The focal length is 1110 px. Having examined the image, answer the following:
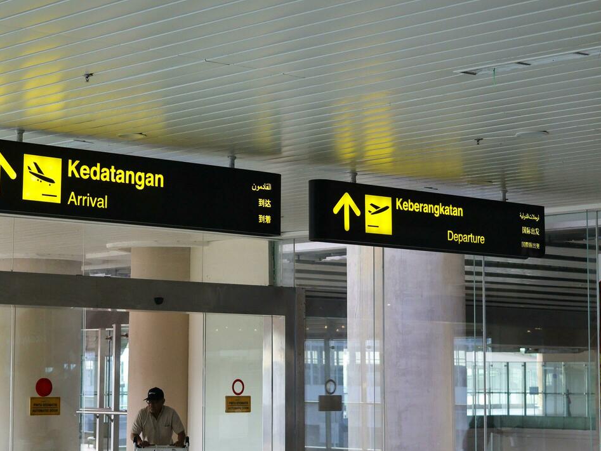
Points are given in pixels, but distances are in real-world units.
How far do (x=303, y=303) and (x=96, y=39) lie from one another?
879 cm

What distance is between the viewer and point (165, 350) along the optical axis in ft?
50.4

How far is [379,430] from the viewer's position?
13830 mm

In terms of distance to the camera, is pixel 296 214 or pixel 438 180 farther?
pixel 296 214

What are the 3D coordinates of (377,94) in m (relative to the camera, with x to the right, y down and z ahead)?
(0.50, -0.86, 7.29)

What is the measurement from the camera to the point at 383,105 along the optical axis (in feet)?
24.9

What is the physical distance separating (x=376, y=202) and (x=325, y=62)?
2.57 m

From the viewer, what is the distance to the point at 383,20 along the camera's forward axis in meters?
5.68

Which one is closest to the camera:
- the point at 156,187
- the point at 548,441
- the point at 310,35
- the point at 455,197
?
the point at 310,35

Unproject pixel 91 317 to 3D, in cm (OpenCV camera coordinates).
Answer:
(-358, 158, 1890)

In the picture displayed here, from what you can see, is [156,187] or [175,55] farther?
[156,187]

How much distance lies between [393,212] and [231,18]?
369 centimetres

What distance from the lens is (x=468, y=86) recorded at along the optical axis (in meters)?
7.06

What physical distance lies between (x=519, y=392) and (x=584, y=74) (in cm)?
668

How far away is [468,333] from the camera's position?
1326 centimetres

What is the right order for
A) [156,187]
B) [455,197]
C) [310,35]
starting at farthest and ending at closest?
[455,197] > [156,187] > [310,35]

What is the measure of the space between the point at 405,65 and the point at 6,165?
260 cm

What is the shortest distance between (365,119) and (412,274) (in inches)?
234

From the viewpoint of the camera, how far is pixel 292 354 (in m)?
14.4

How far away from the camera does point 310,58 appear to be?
6.39m

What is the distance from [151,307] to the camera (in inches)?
483

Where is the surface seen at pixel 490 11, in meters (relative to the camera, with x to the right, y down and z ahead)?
(0.95, -1.07, 5.54)

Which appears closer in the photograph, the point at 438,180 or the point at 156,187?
the point at 156,187
